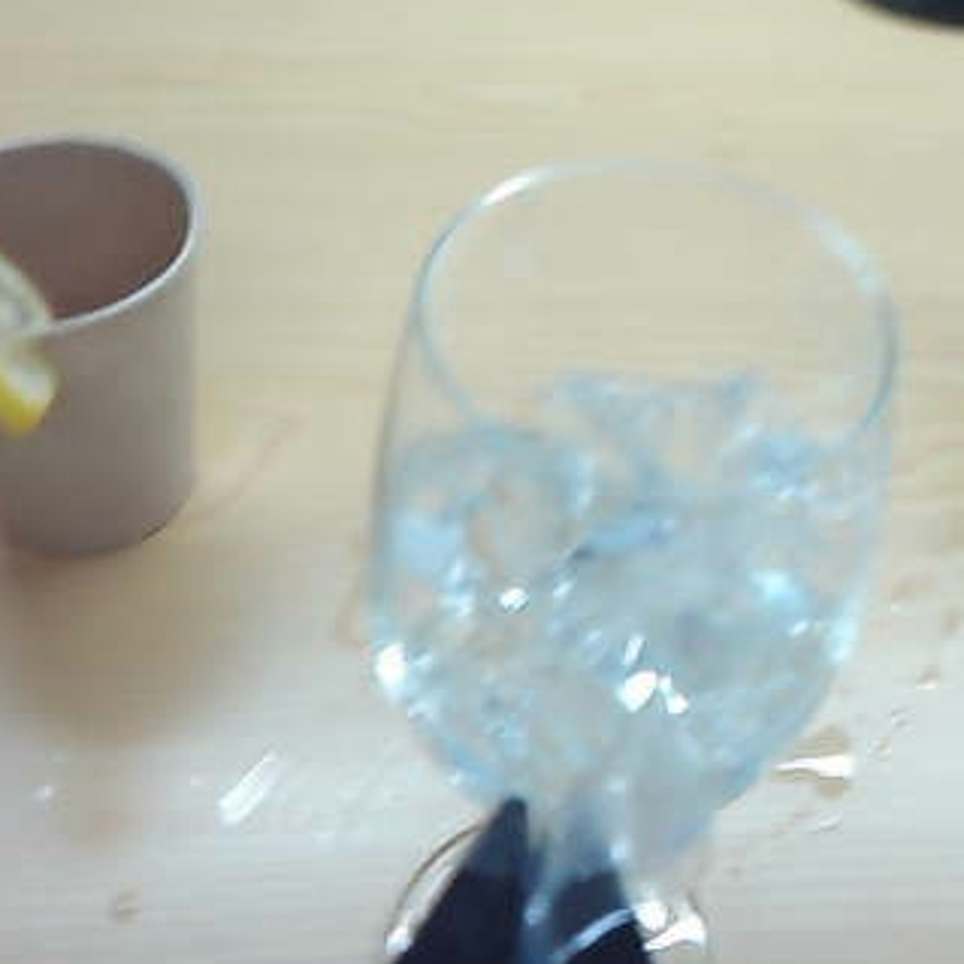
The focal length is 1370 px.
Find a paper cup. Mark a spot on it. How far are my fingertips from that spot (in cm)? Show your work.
Where the fingertips would meet: at (541, 856), depth ≈ 9.5 cm
Paper cup: at (95, 219), depth ≈ 36.9 cm
Ahead = object depth − fingertip depth = 36.9 − 9.5 = 27.4 cm
Right of the fingertips ≈ -14.6 cm
Down from the fingertips ≈ -6.1 cm
Total distance = √(ahead² + right² + down²) = √(27.4² + (-14.6)² + (-6.1)²) = 31.6 cm
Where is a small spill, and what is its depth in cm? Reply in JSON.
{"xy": [249, 793], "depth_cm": 33.2}
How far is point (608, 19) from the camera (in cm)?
62.8
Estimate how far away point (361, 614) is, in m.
0.373
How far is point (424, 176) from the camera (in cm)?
52.2
